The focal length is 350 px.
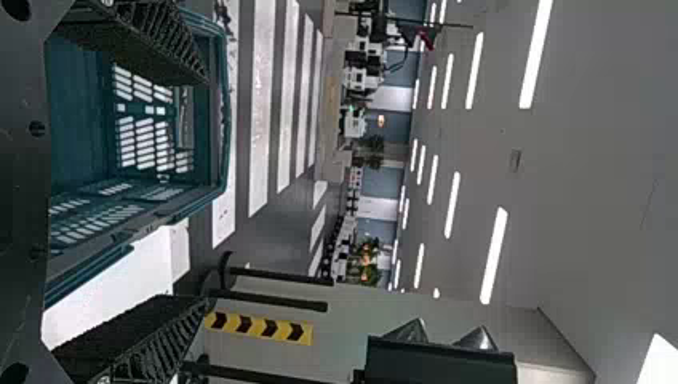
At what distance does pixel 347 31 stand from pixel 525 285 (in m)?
4.99

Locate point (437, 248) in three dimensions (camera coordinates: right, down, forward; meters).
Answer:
(2.052, 1.220, 7.249)

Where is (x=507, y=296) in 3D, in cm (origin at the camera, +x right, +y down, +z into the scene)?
(178.8, 113.0, 366.0)

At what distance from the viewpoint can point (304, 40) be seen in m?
4.63

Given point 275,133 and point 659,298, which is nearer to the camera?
point 659,298

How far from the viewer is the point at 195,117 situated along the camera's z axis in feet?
1.41

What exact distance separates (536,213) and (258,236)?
274.8 cm

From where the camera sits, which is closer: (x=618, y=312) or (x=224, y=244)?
(x=618, y=312)

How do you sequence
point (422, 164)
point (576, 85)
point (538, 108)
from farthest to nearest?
1. point (422, 164)
2. point (538, 108)
3. point (576, 85)

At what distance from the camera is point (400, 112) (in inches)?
520.60

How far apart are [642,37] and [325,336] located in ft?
9.44

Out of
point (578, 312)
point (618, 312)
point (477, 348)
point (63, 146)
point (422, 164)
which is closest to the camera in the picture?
point (63, 146)

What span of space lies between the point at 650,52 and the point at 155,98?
111.16 inches

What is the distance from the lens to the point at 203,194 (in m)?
0.41

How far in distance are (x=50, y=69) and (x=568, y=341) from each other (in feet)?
10.64

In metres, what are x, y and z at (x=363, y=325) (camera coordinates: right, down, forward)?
(0.186, 1.021, 2.614)

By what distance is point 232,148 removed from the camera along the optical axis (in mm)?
2701

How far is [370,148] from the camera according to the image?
13555 mm

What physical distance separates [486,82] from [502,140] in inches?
53.98

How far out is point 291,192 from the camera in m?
4.95

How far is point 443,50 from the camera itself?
885.4cm

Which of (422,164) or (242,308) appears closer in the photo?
(242,308)

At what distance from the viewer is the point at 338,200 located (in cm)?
1205.3
